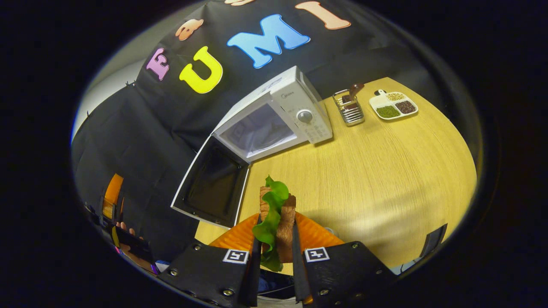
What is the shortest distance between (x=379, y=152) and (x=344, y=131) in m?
0.159

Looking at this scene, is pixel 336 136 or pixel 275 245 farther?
pixel 336 136

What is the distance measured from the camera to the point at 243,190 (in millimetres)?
498

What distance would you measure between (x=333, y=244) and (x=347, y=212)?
208 mm

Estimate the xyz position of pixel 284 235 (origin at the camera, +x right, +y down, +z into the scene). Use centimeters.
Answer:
(0.7, 7.7, 10.0)

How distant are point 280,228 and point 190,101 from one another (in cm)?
98.8

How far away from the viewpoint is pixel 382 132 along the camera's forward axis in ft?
0.974

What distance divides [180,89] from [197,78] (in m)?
0.186

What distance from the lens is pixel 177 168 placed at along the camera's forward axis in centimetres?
114.3

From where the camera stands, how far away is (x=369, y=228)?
183 millimetres

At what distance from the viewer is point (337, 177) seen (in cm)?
31.5

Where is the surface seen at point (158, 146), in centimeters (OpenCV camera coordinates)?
(-114.2, -11.8, 97.7)

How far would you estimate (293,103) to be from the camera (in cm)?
33.7

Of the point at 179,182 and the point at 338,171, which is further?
the point at 179,182

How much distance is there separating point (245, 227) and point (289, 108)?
338 mm

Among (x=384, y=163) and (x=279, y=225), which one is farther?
(x=384, y=163)

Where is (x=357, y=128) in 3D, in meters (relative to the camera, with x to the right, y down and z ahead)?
(0.265, -0.103, 0.378)

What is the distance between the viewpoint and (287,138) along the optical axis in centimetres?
49.2

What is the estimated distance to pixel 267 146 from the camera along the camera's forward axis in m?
0.538

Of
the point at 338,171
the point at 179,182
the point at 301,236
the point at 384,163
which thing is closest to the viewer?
the point at 301,236

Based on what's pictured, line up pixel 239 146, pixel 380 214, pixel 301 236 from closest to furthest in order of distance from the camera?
1. pixel 301 236
2. pixel 380 214
3. pixel 239 146

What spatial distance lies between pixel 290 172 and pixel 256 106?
0.826ft

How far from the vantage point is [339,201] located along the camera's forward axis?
269 millimetres
